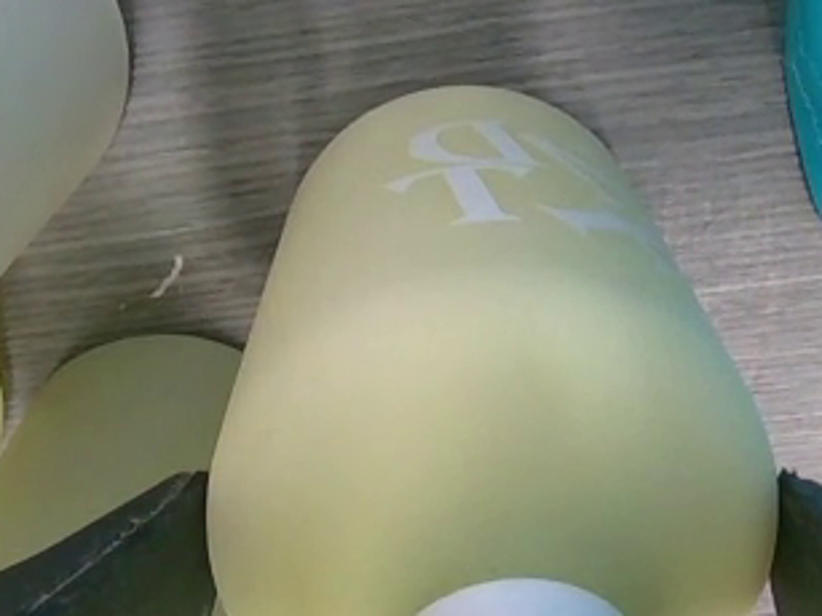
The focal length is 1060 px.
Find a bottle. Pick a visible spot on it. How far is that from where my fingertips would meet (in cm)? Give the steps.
Where the fingertips would meet: at (492, 497), depth ≈ 14.9 cm
Bottle: at (496, 504), depth ≈ 11.7 cm
Ahead = object depth − fingertip depth = 11.7 − 14.9 = -3.2 cm
Right of the fingertips ≈ 0.1 cm
Down from the fingertips ≈ -0.3 cm
Total distance = √(ahead² + right² + down²) = √((-3.2)² + 0.1² + (-0.3)²) = 3.2 cm
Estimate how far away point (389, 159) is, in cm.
17.5
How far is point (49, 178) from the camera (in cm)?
17.0
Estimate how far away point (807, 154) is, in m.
0.224
